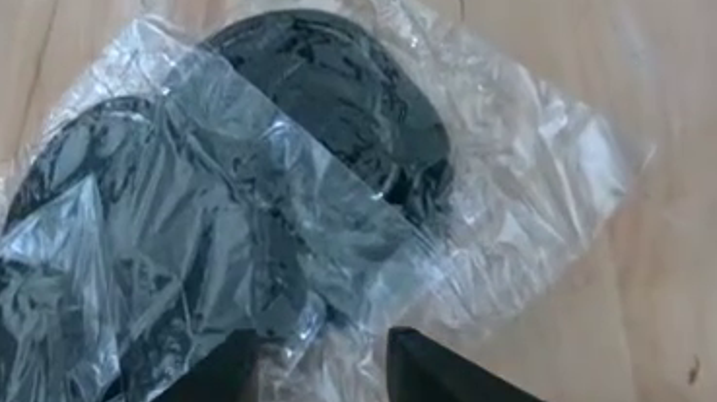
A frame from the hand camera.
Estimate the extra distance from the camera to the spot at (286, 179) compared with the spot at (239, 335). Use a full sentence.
Relative to the camera, the spot at (286, 179) is deeper than the spot at (239, 335) by 3.4 centimetres.
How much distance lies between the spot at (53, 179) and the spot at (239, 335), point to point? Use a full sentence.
The 3D distance between the spot at (53, 179) and the spot at (239, 335) comes to 7.1 centimetres.
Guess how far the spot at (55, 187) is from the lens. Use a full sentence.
The spot at (55, 187) appears at a camera distance of 13.8 centimetres.
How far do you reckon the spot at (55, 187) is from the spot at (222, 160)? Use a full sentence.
Going straight from the spot at (55, 187) to the spot at (222, 160) covers 4.1 centimetres.
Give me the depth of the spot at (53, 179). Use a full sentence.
The depth of the spot at (53, 179) is 13.9 centimetres.
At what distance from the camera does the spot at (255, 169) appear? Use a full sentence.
The distance from the camera to the spot at (255, 169) is 13.4 centimetres.
